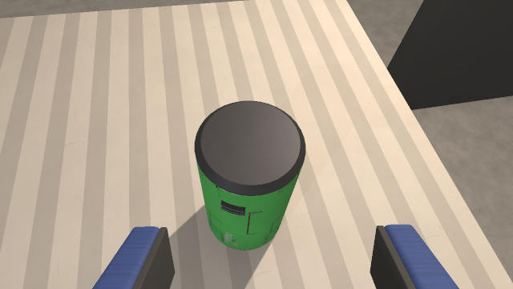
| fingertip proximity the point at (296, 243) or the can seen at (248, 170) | The can seen at (248, 170). |
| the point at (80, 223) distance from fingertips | 23.6 cm. |
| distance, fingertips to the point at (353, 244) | 20.3 cm. |
